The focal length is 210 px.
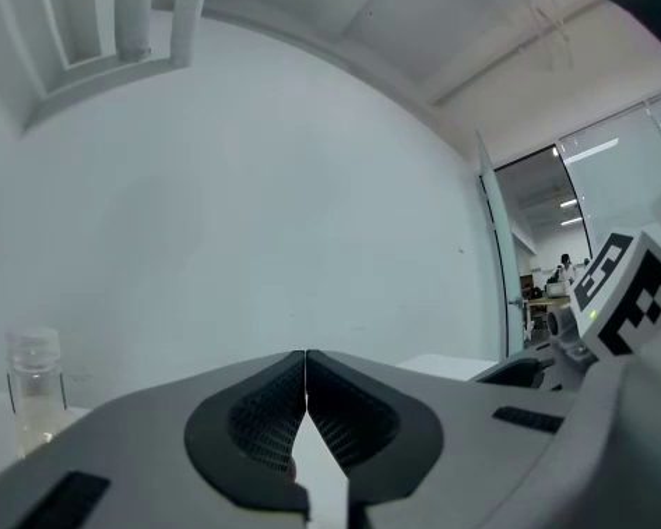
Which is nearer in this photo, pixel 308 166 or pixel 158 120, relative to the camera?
pixel 158 120

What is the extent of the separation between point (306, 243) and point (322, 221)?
0.365ft

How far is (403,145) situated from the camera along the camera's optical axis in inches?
46.74

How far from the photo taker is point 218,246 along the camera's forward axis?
1.788 ft

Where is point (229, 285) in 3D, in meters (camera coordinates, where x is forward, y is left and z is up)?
(0.551, 0.281, -0.062)

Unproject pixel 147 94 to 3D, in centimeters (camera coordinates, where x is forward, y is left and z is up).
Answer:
(42.6, 60.6, 57.8)

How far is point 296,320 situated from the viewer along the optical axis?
654 millimetres

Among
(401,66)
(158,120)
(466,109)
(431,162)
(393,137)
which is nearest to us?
(158,120)

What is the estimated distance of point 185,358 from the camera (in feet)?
1.495

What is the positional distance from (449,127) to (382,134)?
72.45 inches

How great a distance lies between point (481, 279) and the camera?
5.110 ft

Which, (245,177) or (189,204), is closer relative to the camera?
(189,204)

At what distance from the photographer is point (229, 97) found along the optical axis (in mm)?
601

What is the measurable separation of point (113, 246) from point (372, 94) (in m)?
1.551

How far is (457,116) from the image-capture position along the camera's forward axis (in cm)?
209.4

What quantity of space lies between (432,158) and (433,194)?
0.358m

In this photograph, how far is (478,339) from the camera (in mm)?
1417

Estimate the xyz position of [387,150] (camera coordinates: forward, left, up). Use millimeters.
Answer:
(1079, -332, 636)

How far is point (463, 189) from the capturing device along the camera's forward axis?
1.641 m

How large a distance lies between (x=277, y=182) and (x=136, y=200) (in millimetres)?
443

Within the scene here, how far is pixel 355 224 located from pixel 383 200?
24.3 centimetres

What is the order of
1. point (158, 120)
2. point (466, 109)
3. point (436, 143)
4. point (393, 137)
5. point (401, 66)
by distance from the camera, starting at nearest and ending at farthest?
point (158, 120)
point (393, 137)
point (436, 143)
point (401, 66)
point (466, 109)

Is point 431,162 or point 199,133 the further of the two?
point 431,162
